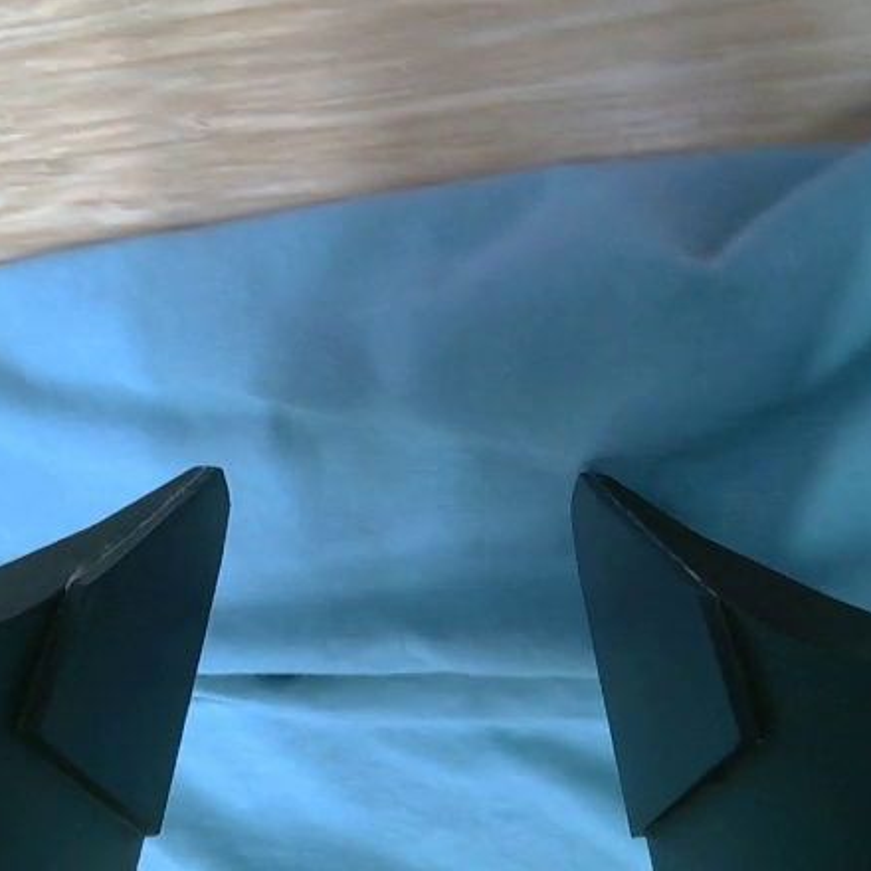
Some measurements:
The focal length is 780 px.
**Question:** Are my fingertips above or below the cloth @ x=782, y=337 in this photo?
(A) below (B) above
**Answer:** (A) below

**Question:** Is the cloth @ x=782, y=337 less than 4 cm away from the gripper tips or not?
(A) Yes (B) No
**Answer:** (B) No

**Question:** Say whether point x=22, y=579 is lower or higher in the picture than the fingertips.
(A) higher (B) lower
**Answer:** (B) lower

